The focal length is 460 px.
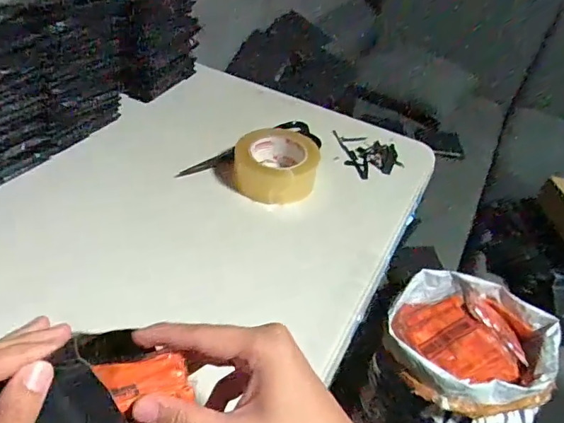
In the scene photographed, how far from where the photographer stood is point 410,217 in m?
0.669

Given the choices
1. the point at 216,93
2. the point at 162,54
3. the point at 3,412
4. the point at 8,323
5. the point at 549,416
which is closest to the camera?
the point at 3,412

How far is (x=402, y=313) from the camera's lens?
83.5 centimetres

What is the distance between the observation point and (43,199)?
563 mm

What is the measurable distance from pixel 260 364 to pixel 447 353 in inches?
22.61

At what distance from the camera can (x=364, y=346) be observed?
863 millimetres

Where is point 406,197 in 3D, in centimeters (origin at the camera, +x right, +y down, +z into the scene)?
(17.8, -2.0, 67.6)

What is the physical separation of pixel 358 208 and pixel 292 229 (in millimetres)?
110

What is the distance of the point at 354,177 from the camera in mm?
707

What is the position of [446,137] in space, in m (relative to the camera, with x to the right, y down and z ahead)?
(0.493, -0.223, 1.429)

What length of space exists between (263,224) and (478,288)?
0.531 metres

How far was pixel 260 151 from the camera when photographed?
27.20 inches

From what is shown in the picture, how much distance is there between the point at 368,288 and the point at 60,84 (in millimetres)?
483

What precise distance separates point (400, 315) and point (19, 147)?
26.27 inches

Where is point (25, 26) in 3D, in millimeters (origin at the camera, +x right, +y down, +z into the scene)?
(-307, -222, 528)

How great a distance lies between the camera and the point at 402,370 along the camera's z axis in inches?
29.87

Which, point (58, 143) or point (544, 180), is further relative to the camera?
point (544, 180)

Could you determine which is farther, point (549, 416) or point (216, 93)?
point (549, 416)

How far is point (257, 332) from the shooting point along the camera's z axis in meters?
0.273

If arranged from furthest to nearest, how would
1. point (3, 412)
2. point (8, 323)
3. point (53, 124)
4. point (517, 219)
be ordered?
point (517, 219) → point (53, 124) → point (8, 323) → point (3, 412)

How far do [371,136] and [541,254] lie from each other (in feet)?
2.430

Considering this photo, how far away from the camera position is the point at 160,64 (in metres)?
0.760
